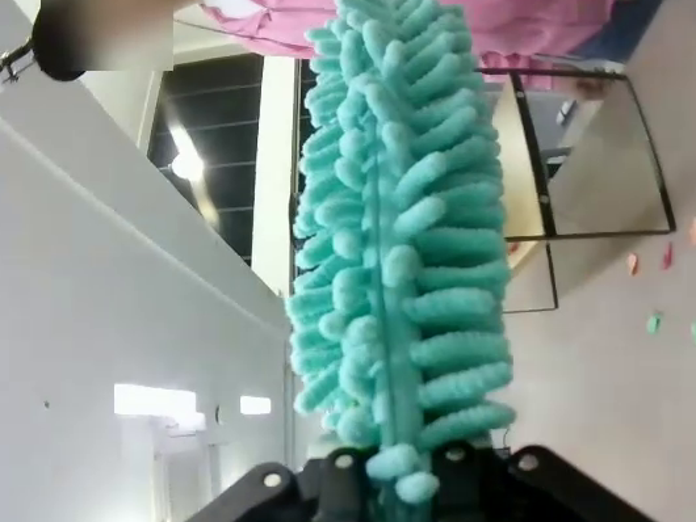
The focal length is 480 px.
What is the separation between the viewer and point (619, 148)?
1.776 ft

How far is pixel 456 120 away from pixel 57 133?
7.211ft

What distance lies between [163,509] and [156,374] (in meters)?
0.830

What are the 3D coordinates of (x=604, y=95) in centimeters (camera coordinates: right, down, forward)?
(35.4, -22.9, 56.9)

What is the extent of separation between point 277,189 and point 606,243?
15.661ft

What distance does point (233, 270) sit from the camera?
393.1 centimetres

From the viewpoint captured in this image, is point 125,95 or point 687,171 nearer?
point 687,171

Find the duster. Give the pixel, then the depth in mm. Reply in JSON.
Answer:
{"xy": [398, 228], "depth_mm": 122}

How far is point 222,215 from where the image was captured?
17.128ft

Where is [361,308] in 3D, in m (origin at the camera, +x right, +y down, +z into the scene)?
(0.004, 0.012, 0.121)

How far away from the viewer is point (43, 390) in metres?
1.693

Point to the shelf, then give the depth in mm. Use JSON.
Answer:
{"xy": [519, 164], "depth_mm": 478}

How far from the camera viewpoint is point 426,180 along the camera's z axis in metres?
0.123

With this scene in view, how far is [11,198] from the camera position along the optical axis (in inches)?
61.74

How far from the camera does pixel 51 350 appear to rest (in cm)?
177.6

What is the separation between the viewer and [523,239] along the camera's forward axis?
1.456 feet

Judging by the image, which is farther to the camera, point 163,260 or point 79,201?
point 163,260

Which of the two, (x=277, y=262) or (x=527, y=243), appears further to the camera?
(x=277, y=262)

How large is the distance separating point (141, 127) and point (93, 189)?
3310 millimetres
